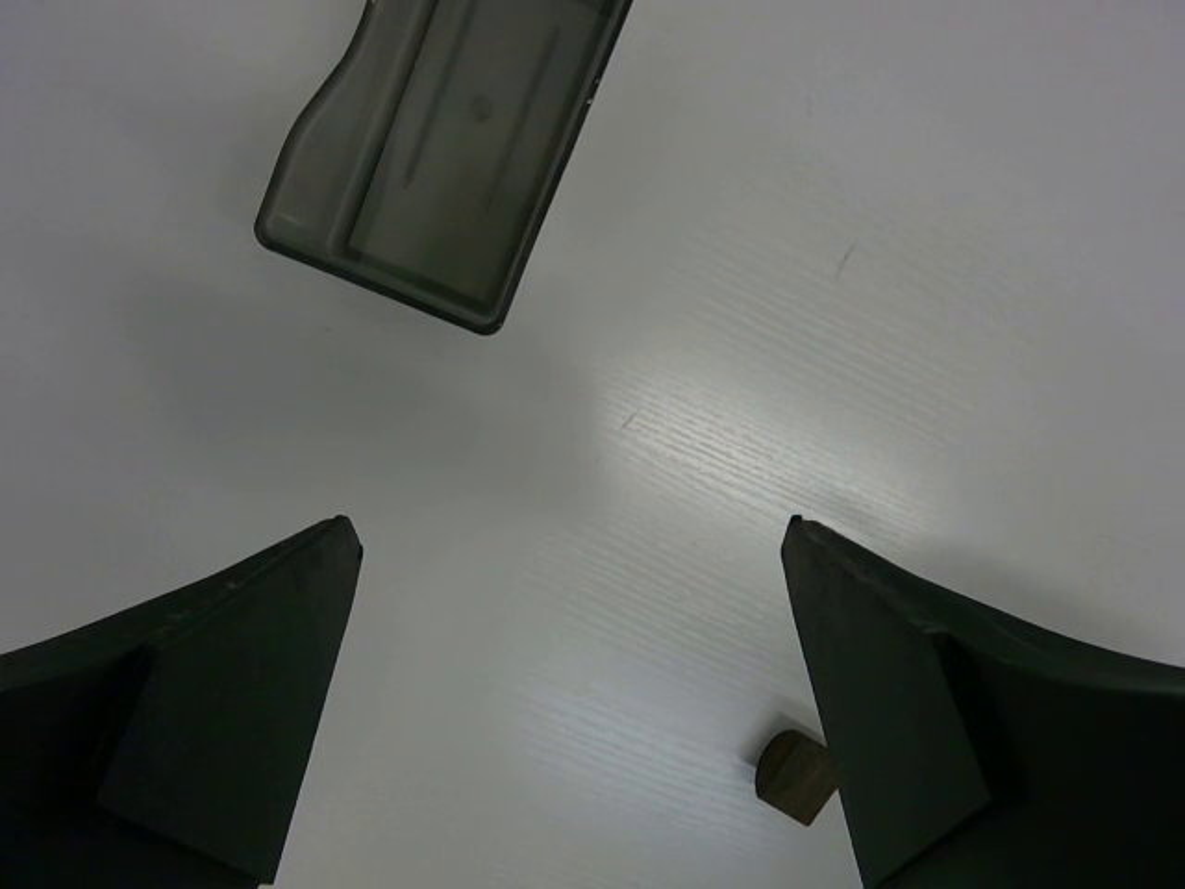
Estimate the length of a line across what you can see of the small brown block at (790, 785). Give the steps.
Physical size: about 3.4 cm
Endpoints: (777, 809), (815, 743)
Size in pixels = sqrt((815 - 777)^2 + (809 - 743)^2) = 76 px
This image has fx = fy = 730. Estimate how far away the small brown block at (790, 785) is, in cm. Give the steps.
Depth = focal length * physical size / size in pixels = 730 * 3.4 / 76 = 32.7 cm
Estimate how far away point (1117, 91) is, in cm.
30.3
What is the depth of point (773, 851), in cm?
33.8
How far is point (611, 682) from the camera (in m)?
0.317
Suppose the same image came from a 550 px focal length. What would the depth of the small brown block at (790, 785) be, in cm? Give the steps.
Depth = focal length * physical size / size in pixels = 550 * 3.4 / 76 = 24.6 cm
